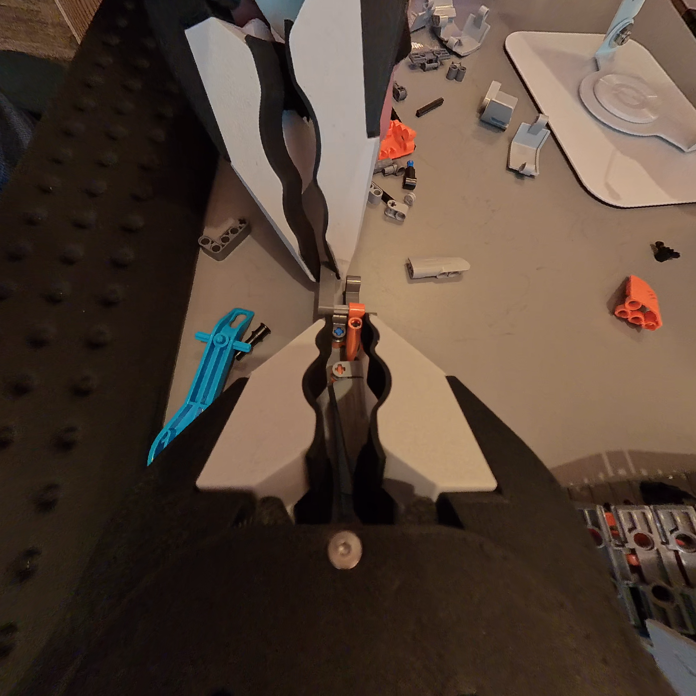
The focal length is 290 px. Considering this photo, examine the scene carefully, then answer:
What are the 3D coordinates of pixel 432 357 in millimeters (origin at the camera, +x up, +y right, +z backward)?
(-5, 50, -172)

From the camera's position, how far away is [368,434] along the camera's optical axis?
0.15m

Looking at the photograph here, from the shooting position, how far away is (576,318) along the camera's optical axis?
7.57 inches

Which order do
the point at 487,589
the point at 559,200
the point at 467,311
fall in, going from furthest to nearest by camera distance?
the point at 559,200 → the point at 467,311 → the point at 487,589

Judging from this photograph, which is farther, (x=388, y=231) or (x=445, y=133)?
(x=445, y=133)

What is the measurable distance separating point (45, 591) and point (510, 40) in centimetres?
51.0

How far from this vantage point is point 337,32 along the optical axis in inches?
3.70

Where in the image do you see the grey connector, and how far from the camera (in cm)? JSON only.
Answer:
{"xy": [328, 295], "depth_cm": 14.9}

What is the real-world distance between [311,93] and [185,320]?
12.3cm

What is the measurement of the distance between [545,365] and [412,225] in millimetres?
124

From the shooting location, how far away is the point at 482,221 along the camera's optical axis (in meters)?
0.21

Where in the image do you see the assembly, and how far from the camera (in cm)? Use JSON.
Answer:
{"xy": [354, 327], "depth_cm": 14.6}

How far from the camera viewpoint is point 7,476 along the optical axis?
0.370ft

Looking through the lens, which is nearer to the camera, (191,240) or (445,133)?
(191,240)

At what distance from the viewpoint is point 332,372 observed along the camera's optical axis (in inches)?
5.85

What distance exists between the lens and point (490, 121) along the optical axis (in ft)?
0.81

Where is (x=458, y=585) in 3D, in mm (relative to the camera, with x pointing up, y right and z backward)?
(-37, 17, -45)

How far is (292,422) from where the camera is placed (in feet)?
0.26

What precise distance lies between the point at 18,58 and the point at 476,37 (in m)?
0.59
